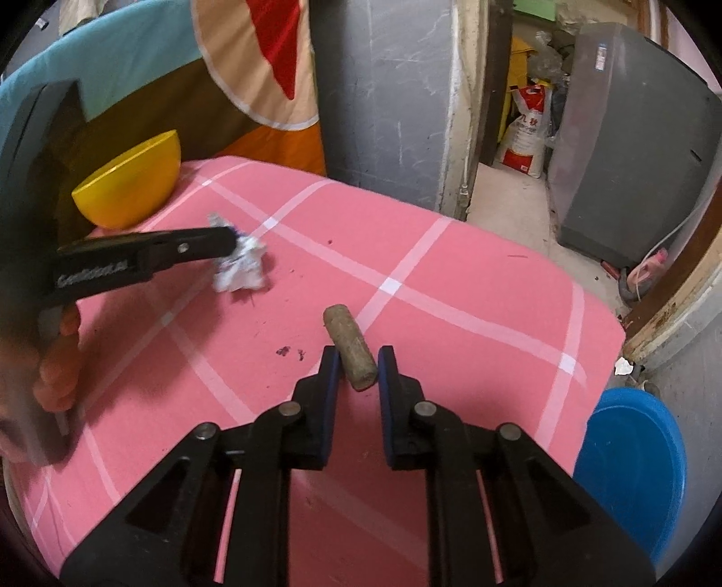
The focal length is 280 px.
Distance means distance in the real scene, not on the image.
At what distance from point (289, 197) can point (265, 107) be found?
0.258 meters

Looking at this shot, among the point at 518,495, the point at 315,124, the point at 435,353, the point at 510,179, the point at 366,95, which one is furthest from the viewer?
the point at 510,179

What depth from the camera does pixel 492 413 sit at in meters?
0.098

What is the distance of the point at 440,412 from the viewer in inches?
2.80

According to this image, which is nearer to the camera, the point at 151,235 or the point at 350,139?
the point at 151,235

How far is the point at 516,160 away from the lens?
1105 millimetres

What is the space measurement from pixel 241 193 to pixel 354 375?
0.190 metres

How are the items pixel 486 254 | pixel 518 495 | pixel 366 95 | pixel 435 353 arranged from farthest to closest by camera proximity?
pixel 366 95
pixel 486 254
pixel 435 353
pixel 518 495

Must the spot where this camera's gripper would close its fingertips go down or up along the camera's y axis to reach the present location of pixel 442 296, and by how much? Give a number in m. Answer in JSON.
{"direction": "up", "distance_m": 0.032}

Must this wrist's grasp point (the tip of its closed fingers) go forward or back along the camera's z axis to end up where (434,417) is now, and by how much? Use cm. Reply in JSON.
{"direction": "back", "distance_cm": 6.0}

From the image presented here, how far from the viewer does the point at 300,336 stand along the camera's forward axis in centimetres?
14.1

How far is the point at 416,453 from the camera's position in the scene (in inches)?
2.41

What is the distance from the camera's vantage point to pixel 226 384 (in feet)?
0.409

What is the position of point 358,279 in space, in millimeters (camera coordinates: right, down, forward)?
(1, -4, 160)

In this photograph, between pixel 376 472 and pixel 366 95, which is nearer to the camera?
pixel 376 472

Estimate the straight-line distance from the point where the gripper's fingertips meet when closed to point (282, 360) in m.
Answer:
0.038

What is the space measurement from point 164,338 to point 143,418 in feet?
0.176

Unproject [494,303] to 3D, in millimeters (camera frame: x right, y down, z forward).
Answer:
(75, 9, 136)

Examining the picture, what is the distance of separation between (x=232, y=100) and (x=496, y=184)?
3.709 feet

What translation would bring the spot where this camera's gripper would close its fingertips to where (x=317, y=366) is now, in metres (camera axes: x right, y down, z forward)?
(-0.020, 0.002, 0.000)

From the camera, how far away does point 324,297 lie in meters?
0.155

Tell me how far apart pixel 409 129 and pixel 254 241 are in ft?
1.592

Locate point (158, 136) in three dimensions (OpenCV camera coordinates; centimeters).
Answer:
(-24.2, -18.5, 23.8)

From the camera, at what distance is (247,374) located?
0.128 metres

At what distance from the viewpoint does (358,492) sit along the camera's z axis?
89mm

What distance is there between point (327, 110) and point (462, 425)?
26.21 inches

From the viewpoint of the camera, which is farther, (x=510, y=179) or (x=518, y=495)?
(x=510, y=179)
